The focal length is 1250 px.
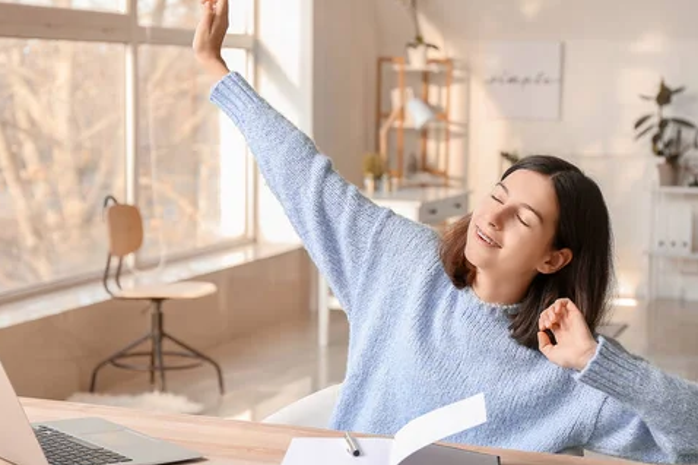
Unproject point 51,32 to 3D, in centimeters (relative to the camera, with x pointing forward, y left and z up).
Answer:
(511, 121, 81)

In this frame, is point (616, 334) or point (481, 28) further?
point (481, 28)

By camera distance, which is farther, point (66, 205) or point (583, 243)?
point (66, 205)

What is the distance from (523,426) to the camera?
7.12ft

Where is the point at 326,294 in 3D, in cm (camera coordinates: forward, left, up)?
(613, 11, -30)

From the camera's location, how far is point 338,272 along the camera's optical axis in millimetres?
2421

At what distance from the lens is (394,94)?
7.77m

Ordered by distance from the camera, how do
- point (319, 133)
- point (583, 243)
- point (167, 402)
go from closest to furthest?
point (583, 243)
point (167, 402)
point (319, 133)

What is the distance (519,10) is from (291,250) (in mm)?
2172

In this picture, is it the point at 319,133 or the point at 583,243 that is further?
the point at 319,133

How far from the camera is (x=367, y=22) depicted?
7.75m

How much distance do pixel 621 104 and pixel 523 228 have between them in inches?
227

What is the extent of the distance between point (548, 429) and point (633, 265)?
5.86m

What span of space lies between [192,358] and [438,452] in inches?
152

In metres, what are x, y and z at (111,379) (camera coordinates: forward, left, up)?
(5.21, 0.99, -0.61)

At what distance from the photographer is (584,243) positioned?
2.16 m

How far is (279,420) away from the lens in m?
2.45

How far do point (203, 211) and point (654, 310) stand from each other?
8.87 ft

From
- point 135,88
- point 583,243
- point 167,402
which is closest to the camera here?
point 583,243

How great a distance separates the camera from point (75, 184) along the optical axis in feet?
17.8

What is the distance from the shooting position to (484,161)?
798 cm

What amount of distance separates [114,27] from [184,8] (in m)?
0.74

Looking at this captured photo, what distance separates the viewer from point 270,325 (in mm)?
6640
